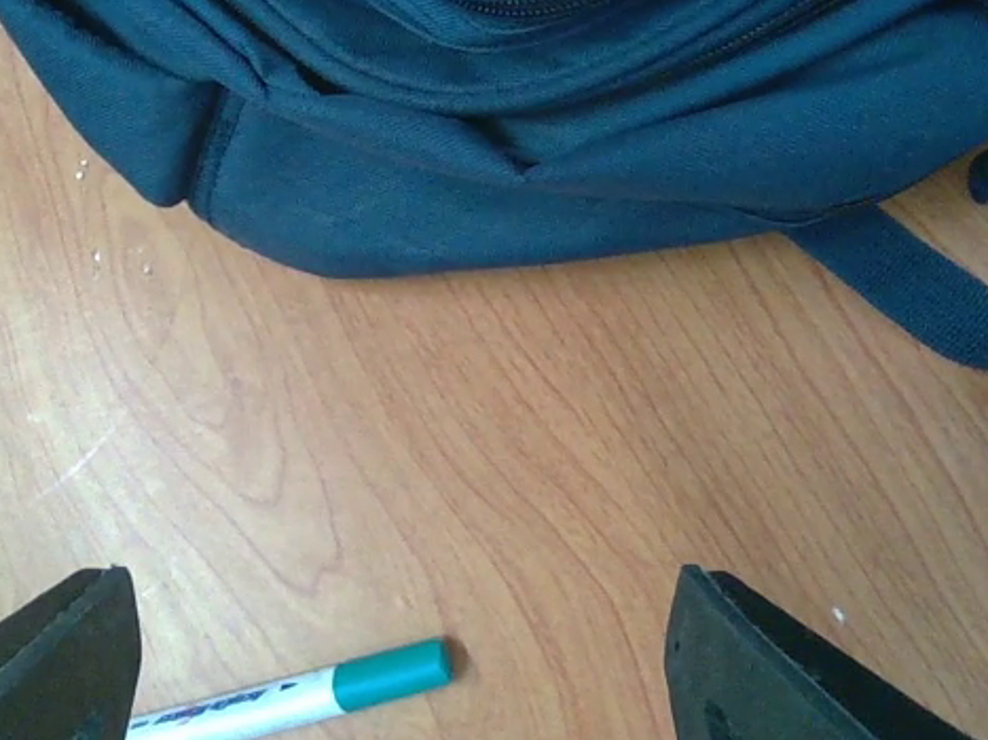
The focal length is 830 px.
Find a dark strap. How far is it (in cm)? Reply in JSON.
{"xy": [900, 273], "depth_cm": 22.3}
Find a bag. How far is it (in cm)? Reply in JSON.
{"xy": [405, 45], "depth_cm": 19.0}
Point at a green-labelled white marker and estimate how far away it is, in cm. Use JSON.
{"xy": [362, 683], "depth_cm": 21.9}
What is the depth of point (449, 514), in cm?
23.6
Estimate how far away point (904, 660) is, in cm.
20.3
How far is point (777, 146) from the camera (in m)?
0.177
